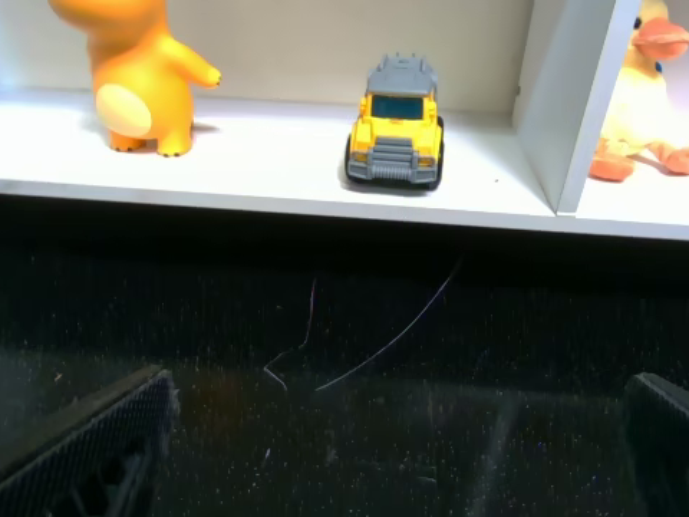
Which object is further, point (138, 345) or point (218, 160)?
point (218, 160)

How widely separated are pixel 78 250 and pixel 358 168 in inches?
10.66

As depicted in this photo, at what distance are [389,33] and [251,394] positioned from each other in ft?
1.050

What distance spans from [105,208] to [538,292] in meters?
0.412

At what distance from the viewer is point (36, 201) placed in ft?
1.575

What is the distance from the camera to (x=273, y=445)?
257 mm

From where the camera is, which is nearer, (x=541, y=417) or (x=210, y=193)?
(x=541, y=417)

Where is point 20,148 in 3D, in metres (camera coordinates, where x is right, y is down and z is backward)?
(-0.243, -0.083, -0.361)

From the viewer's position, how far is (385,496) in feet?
0.764

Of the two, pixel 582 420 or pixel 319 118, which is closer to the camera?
pixel 582 420

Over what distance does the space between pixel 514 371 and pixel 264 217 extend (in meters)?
0.271

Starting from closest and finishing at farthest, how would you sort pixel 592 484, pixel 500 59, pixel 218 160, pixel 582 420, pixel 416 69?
pixel 592 484 < pixel 582 420 < pixel 416 69 < pixel 218 160 < pixel 500 59

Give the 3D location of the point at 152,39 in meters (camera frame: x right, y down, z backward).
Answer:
(-0.127, -0.145, -0.314)

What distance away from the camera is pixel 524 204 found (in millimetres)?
298

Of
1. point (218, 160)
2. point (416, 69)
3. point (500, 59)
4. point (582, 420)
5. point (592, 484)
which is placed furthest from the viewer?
point (500, 59)

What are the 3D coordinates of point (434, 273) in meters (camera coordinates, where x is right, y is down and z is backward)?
(0.076, 0.013, -0.389)

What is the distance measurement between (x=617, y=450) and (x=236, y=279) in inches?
11.36

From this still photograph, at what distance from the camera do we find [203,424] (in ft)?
0.880

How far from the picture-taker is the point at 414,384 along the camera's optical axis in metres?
0.293

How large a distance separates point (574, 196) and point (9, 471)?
0.296 metres

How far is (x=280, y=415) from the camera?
27.3 cm

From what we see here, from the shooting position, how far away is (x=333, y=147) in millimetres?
367

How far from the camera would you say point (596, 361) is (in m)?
0.308
